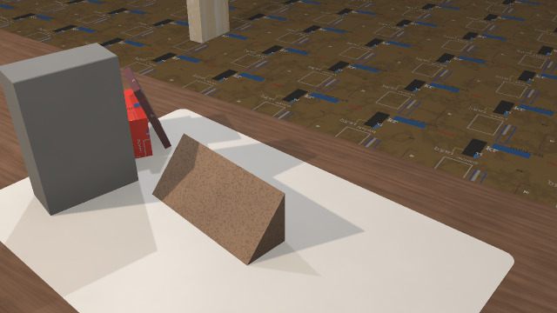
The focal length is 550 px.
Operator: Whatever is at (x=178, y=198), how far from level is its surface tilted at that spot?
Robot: 49 deg
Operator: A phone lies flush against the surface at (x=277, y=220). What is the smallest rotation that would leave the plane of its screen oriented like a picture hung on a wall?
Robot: 1 deg
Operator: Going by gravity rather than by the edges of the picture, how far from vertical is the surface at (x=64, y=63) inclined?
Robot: 90 deg
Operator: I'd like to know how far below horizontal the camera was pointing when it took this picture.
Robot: 32 deg
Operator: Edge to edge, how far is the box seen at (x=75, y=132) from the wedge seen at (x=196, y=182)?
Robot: 3 cm
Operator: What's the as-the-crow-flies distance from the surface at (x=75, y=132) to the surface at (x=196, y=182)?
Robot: 13 cm
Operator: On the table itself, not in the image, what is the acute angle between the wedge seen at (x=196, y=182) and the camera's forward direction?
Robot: 44 deg
